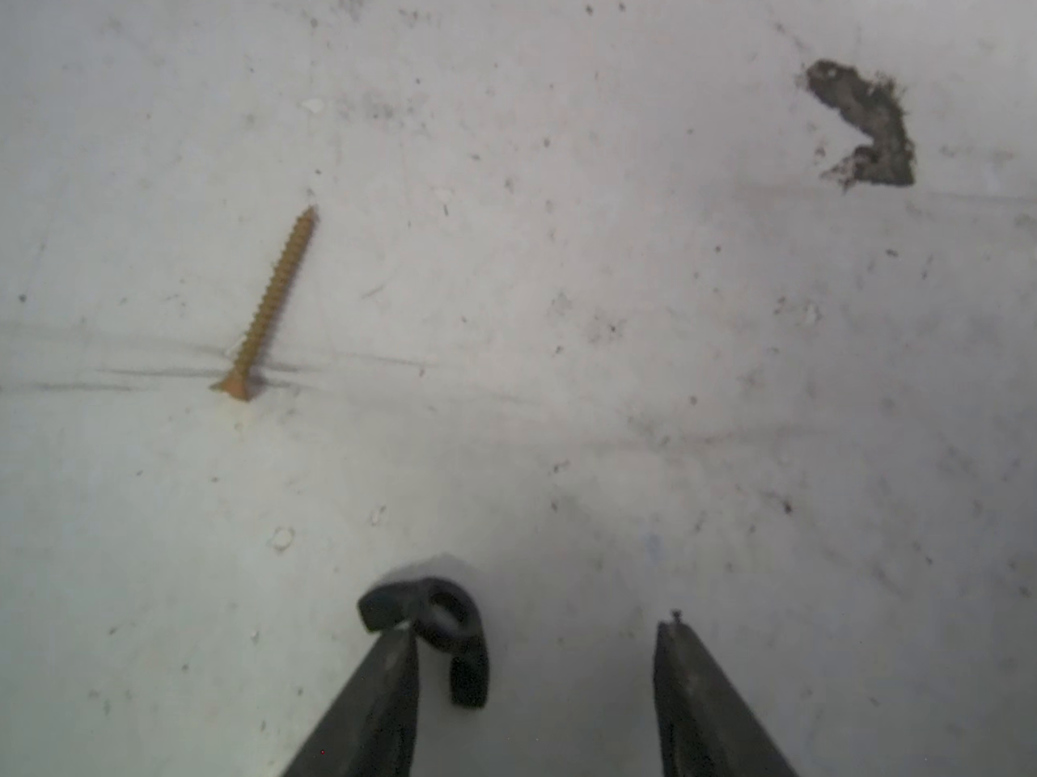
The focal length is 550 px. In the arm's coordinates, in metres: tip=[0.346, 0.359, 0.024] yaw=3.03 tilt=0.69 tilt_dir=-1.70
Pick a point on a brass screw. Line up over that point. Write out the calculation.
Brass screw: pixel (236, 385)
Spot straight below the gripper: (524, 645)
Gap right in the picture ≈ -0.055 m
Gap up in the picture ≈ 0.044 m
Picture right, in the arm's axes = (cos(yaw), sin(yaw)) = (cos(3.03), sin(3.03)) = (-0.994, 0.111)
Picture up, in the arm's axes = (-sin(yaw), cos(yaw)) = (-0.111, -0.994)
Move = gap right × picture right + gap up × picture up = -0.055 × (-0.994, 0.111) + 0.044 × (-0.111, -0.994) = (0.050, -0.050) m
Target = tip + move = (0.346, 0.359) + (0.050, -0.050) = (0.396, 0.309) m
Distance to move = √(0.050² + (-0.050)²) = 0.071 m
Lined up before the move (within 0.02 m)? 0.071 ≥ 0.02, so no
